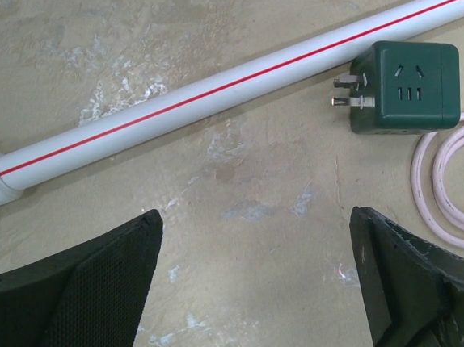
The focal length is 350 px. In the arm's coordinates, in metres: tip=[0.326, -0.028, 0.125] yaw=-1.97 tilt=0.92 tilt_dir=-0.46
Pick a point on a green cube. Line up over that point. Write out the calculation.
Green cube: at (405, 87)
Going straight down, the gripper lands at: (254, 199)
Error right in the picture ≈ 0.092 m
Error up in the picture ≈ 0.073 m
Picture right, in the arm's axes = (cos(yaw), sin(yaw)) = (cos(-1.97), sin(-1.97)) = (-0.389, -0.921)
Picture up, in the arm's axes = (-sin(yaw), cos(yaw)) = (0.921, -0.389)
Move = error right · picture right + error up · picture up = 0.092 · (-0.389, -0.921) + 0.073 · (0.921, -0.389) = (0.031, -0.113) m
Target = tip + move = (0.326, -0.028) + (0.031, -0.113) = (0.357, -0.141) m
Length of the move = √(0.031² + (-0.113)²) = 0.117 m
Already lined up (within 0.02 m)? 0.117 ≥ 0.02, so no
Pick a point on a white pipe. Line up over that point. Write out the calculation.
White pipe: at (199, 97)
Going straight down, the gripper lands at: (254, 199)
Error right in the picture ≈ -0.039 m
Error up in the picture ≈ 0.068 m
Picture right, in the arm's axes = (cos(yaw), sin(yaw)) = (cos(-1.97), sin(-1.97)) = (-0.389, -0.921)
Picture up, in the arm's axes = (-sin(yaw), cos(yaw)) = (0.921, -0.389)
Move = error right · picture right + error up · picture up = -0.039 · (-0.389, -0.921) + 0.068 · (0.921, -0.389) = (0.078, 0.009) m
Target = tip + move = (0.326, -0.028) + (0.078, 0.009) = (0.404, -0.019) m
Length of the move = √(0.078² + 0.009²) = 0.079 m
Already lined up (within 0.02 m)? 0.079 ≥ 0.02, so no
